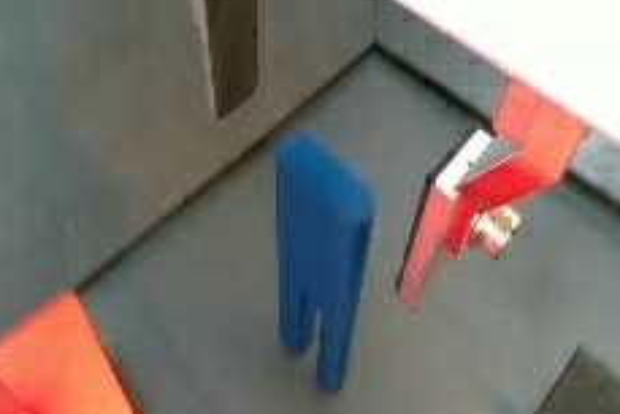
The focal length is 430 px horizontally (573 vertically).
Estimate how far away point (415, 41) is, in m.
0.330
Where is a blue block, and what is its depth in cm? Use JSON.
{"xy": [326, 207], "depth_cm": 14.1}
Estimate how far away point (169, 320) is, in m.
0.235
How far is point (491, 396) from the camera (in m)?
0.215
